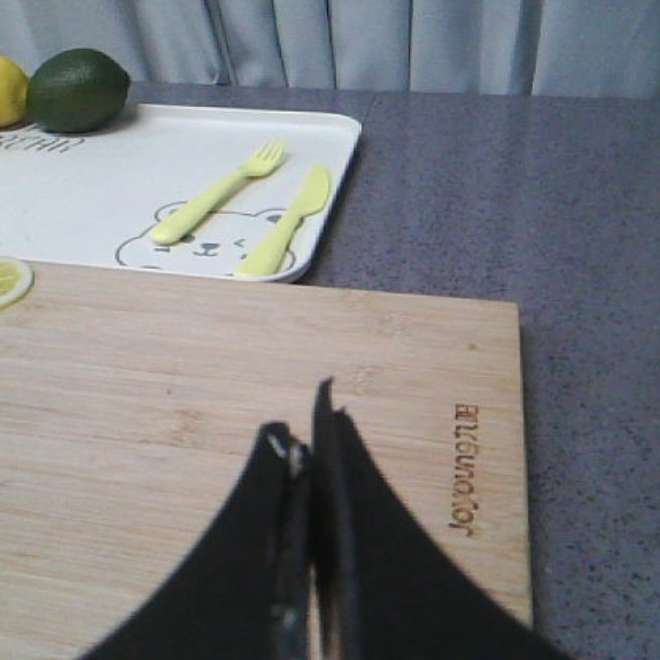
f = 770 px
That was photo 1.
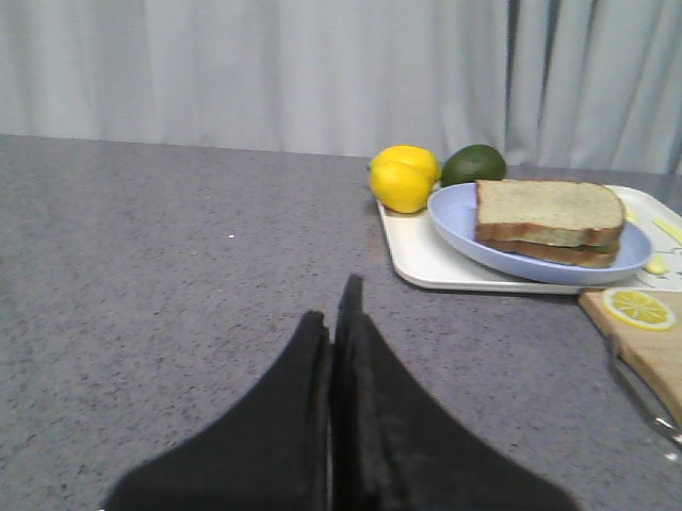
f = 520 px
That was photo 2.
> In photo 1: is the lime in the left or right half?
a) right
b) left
b
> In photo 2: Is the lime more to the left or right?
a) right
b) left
a
